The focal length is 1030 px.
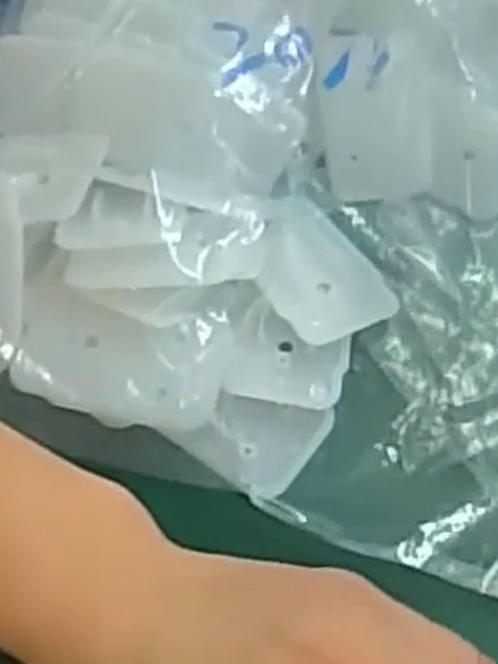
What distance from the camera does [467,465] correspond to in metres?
0.360

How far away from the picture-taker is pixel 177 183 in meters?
0.372

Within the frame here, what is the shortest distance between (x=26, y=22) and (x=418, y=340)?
19.9 centimetres

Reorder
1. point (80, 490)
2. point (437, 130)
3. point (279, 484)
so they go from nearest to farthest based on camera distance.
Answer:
1. point (80, 490)
2. point (279, 484)
3. point (437, 130)

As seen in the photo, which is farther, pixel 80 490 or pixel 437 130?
pixel 437 130

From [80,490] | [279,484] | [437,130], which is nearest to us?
[80,490]

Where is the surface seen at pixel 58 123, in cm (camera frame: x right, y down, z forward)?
(-7.4, -8.1, 40.1)

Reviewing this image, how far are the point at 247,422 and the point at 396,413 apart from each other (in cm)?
5.3

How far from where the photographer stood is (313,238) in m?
0.390

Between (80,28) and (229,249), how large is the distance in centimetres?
11.8

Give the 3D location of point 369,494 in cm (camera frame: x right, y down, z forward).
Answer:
(4.1, 5.4, 35.9)

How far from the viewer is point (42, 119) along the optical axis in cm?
40.4

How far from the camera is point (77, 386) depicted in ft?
1.165

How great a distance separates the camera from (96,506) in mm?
305

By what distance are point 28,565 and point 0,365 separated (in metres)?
0.093

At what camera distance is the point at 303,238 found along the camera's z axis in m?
0.388

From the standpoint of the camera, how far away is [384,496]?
358mm

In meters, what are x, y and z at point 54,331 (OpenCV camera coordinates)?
(-0.067, -0.001, 0.369)

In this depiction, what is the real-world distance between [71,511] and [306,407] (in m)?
0.097

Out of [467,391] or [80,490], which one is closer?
[80,490]

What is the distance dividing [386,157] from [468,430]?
0.113m

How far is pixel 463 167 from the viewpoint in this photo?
40.4 centimetres
